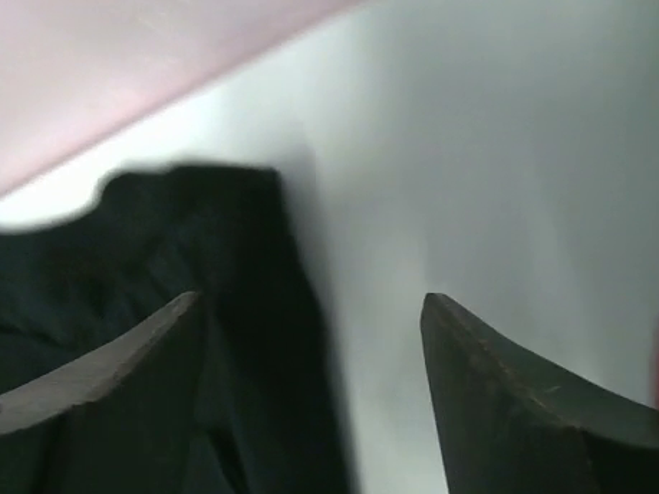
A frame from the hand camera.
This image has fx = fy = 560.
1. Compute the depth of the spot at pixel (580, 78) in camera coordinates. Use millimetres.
Approx. 173 mm.
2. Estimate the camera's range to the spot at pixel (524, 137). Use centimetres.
Approx. 17.7 cm.
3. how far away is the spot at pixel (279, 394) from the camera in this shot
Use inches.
Approx. 8.0 in.
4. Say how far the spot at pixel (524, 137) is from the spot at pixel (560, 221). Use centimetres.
Approx. 2.9 cm.
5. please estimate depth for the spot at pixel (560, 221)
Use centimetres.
Approx. 17.3 cm.
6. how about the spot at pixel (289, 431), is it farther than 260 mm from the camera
No.
